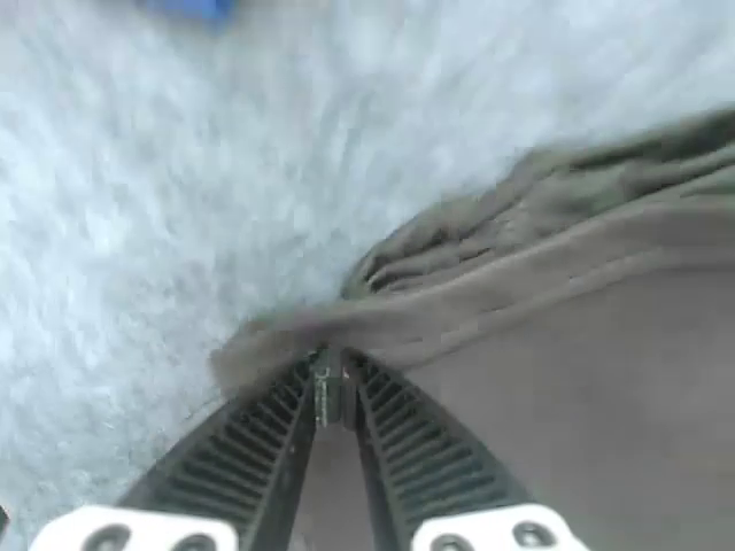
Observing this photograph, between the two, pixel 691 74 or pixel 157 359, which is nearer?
pixel 691 74

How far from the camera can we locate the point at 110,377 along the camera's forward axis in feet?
0.507

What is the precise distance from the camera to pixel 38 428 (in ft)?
0.522

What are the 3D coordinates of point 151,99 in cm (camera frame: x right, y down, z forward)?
(-5.5, -4.3, 12.6)

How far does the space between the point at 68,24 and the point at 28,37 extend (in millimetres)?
11

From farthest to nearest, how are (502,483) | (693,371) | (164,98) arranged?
1. (693,371)
2. (164,98)
3. (502,483)

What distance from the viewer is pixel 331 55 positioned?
12.3 cm

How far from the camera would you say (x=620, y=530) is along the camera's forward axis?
17.3 cm

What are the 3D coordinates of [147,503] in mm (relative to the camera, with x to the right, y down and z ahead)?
(-35, 34, 78)

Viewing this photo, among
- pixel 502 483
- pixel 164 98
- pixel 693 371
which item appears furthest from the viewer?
pixel 693 371

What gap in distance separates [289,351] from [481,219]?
6.4 cm

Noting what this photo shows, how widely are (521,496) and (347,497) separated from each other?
90 mm

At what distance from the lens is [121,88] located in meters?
0.125

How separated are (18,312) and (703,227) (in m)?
0.184

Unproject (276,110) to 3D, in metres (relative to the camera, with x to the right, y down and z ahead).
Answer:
(-0.025, -0.041, 0.128)

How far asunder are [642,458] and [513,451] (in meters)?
0.041

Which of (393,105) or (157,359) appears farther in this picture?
(157,359)

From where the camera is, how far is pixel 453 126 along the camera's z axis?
0.130 m

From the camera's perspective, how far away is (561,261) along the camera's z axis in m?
0.133

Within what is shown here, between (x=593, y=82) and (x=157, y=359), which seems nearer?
(x=593, y=82)

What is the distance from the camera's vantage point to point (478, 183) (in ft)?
0.442

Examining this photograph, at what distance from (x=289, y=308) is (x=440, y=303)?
0.043 metres

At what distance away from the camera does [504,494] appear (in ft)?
0.275
